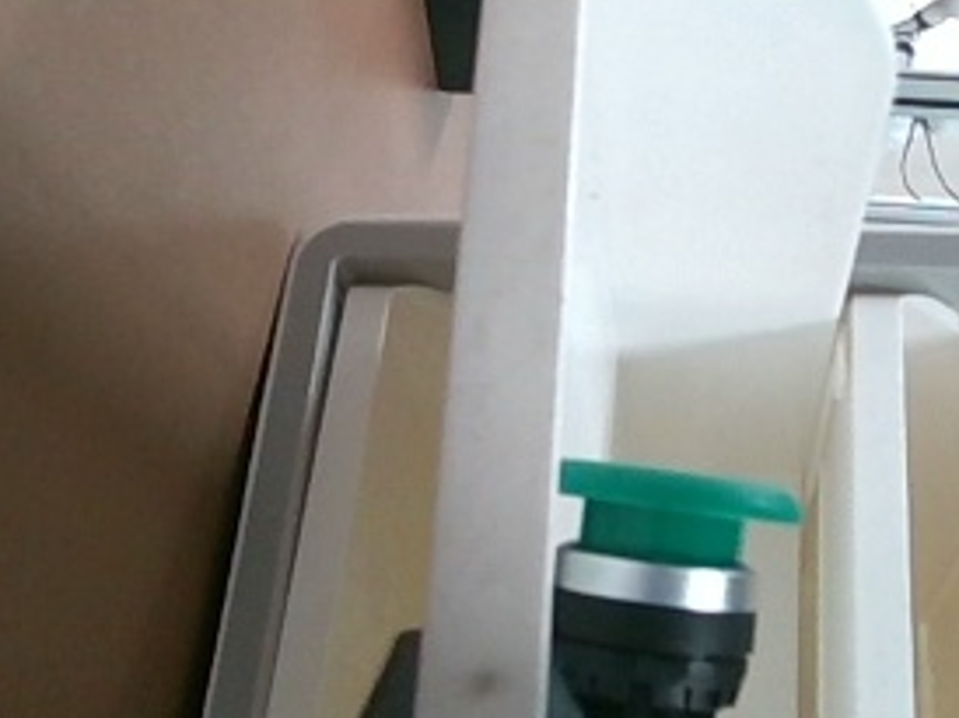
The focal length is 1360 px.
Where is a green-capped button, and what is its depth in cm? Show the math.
Location: (649, 513)
Edges: (671, 560), (683, 473)
Span in the image = sqrt((683 - 671)^2 + (560 - 473)^2) = 88 px
Actual span: about 1.2 cm
Distance from the camera = focal length * actual span / span in the image = 1360 * 1.2 / 88 = 18.5 cm
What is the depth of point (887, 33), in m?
0.259
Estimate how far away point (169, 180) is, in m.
0.287
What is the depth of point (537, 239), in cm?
14.7
